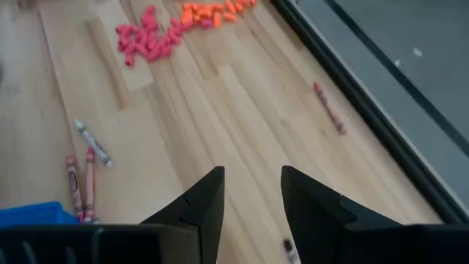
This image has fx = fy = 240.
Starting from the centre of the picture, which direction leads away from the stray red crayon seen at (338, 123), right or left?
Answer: left
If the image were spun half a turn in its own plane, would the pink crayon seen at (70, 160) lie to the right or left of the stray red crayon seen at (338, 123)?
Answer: right
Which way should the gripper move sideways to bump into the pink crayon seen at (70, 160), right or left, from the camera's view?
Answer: left
